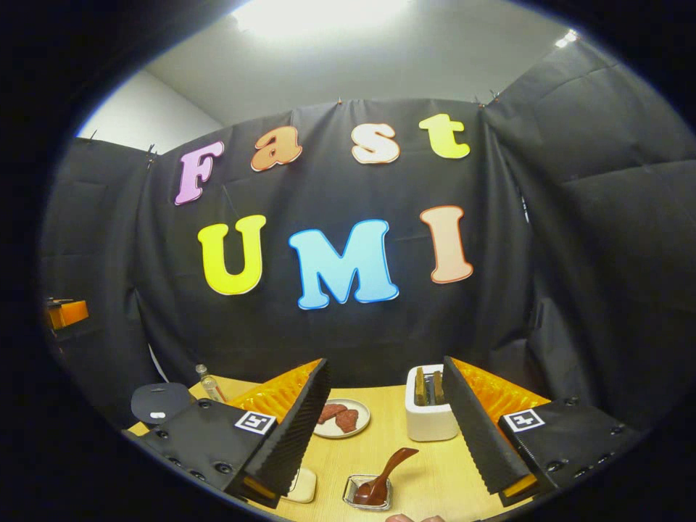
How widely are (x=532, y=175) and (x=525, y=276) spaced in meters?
0.454

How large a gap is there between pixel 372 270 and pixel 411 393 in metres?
0.468

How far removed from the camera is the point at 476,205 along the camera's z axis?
770 millimetres

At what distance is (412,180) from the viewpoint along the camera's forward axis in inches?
31.05

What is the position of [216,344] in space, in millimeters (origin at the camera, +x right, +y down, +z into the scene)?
(-589, 393, 828)

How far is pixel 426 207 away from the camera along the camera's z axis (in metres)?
0.779

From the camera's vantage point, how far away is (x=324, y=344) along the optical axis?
2.576 feet

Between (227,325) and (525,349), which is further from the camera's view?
(227,325)

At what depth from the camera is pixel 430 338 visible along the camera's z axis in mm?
755

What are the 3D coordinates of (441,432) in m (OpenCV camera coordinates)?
(0.180, 0.423, 0.336)

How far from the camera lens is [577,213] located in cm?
43.1

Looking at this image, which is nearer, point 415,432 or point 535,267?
point 415,432

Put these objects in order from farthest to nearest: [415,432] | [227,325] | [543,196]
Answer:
[227,325] > [543,196] > [415,432]

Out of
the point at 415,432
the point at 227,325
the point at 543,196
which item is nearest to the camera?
the point at 415,432

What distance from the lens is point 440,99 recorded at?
2.652 feet

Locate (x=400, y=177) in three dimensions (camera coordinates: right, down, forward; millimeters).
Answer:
(184, -353, 792)

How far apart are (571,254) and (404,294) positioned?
610 millimetres

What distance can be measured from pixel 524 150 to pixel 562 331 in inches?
31.80

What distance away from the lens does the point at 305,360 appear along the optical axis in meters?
0.789

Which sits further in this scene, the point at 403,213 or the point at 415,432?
the point at 403,213

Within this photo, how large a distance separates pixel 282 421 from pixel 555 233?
0.889 metres

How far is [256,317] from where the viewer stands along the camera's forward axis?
808 millimetres

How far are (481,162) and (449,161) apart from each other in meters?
0.159
